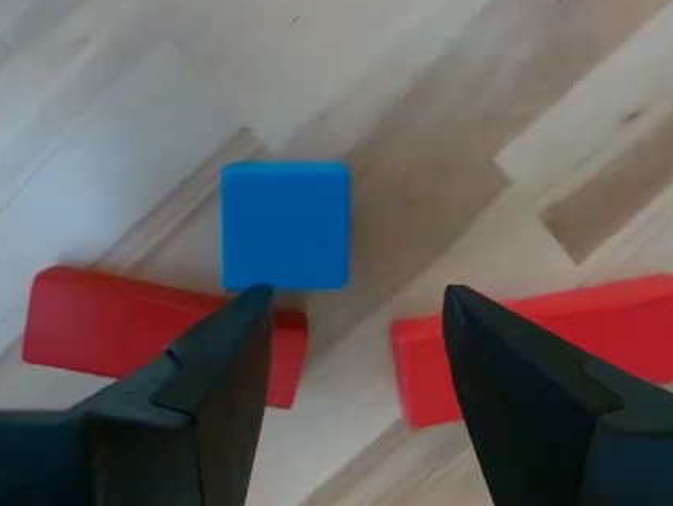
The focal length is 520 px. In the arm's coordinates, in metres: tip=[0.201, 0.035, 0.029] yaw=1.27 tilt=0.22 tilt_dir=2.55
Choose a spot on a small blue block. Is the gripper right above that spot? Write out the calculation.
Small blue block: at (285, 197)
Where the gripper would land: (354, 284)
Error right in the picture ≈ -0.017 m
Error up in the picture ≈ 0.022 m
Picture right, in the arm's axes = (cos(yaw), sin(yaw)) = (cos(1.27), sin(1.27)) = (0.296, 0.955)
Picture up, in the arm's axes = (-sin(yaw), cos(yaw)) = (-0.955, 0.296)
Move = error right * picture right + error up * picture up = -0.017 * (0.296, 0.955) + 0.022 * (-0.955, 0.296) = (-0.026, -0.010) m
Target = tip + move = (0.201, 0.035) + (-0.026, -0.010) = (0.175, 0.025) m
Length of the move = sqrt((-0.026)^2 + (-0.010)^2) = 0.028 m
Lined up (within 0.02 m)? 0.028 >= 0.02, so no
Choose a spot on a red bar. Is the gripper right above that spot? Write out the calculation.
Red bar: at (107, 319)
Where the gripper would land: (354, 284)
Error right in the picture ≈ -0.064 m
Error up in the picture ≈ -0.012 m
Picture right, in the arm's axes = (cos(yaw), sin(yaw)) = (cos(1.27), sin(1.27)) = (0.296, 0.955)
Picture up, in the arm's axes = (-sin(yaw), cos(yaw)) = (-0.955, 0.296)
Move = error right * picture right + error up * picture up = -0.064 * (0.296, 0.955) + (-0.012) * (-0.955, 0.296) = (-0.007, -0.065) m
Target = tip + move = (0.201, 0.035) + (-0.007, -0.065) = (0.194, -0.030) m
Length of the move = sqrt((-0.007)^2 + (-0.065)^2) = 0.065 m
Lined up (within 0.02 m)? 0.065 >= 0.02, so no
